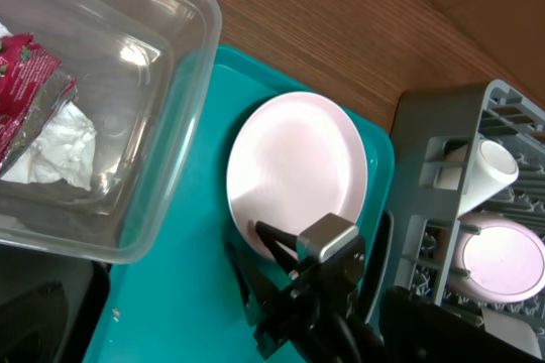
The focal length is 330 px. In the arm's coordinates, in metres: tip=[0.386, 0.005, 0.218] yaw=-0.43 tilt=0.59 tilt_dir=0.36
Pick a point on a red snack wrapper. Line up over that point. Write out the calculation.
Red snack wrapper: at (18, 92)
Spot straight below the gripper: (139, 224)
Error right in the picture ≈ -0.071 m
Error up in the picture ≈ 0.084 m
Picture right, in the arm's axes = (cos(yaw), sin(yaw)) = (cos(-0.43), sin(-0.43)) = (0.909, -0.417)
Picture up, in the arm's axes = (-sin(yaw), cos(yaw)) = (0.417, 0.909)
Move = error right × picture right + error up × picture up = -0.071 × (0.909, -0.417) + 0.084 × (0.417, 0.909) = (-0.030, 0.106) m
Target = tip + move = (0.386, 0.005) + (-0.030, 0.106) = (0.356, 0.111) m
Length of the move = √((-0.030)² + 0.106²) = 0.110 m
Lined up to begin with (within 0.02 m)? 0.110 ≥ 0.02, so no
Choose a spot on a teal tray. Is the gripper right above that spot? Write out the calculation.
Teal tray: at (182, 326)
Spot straight below the gripper: (139, 224)
Error right in the picture ≈ 0.061 m
Error up in the picture ≈ -0.126 m
Picture right, in the arm's axes = (cos(yaw), sin(yaw)) = (cos(-0.43), sin(-0.43)) = (0.909, -0.417)
Picture up, in the arm's axes = (-sin(yaw), cos(yaw)) = (0.417, 0.909)
Move = error right × picture right + error up × picture up = 0.061 × (0.909, -0.417) + (-0.126) × (0.417, 0.909) = (0.003, -0.140) m
Target = tip + move = (0.386, 0.005) + (0.003, -0.140) = (0.389, -0.135) m
Length of the move = √(0.003² + (-0.140)²) = 0.140 m
Lined up (within 0.02 m)? 0.140 ≥ 0.02, so no
